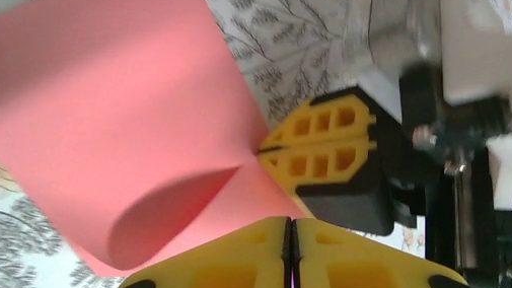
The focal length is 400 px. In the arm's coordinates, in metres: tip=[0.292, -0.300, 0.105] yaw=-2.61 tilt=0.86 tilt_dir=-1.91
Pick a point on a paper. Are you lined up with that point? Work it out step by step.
Paper: pixel (98, 111)
Spot straight below the gripper: (143, 187)
Offset right in the picture ≈ -0.018 m
Offset up in the picture ≈ 0.031 m
Picture right, in the arm's axes = (cos(yaw), sin(yaw)) = (cos(-2.61), sin(-2.61)) = (-0.862, -0.507)
Picture up, in the arm's axes = (-sin(yaw), cos(yaw)) = (0.507, -0.862)
Move = offset right · picture right + offset up · picture up = -0.018 · (-0.862, -0.507) + 0.031 · (0.507, -0.862) = (0.031, -0.018) m
Target = tip + move = (0.292, -0.300) + (0.031, -0.018) = (0.323, -0.318) m
Distance to move = √(0.031² + (-0.018)²) = 0.036 m
Lined up (within 0.02 m)? 0.036 ≥ 0.02, so no
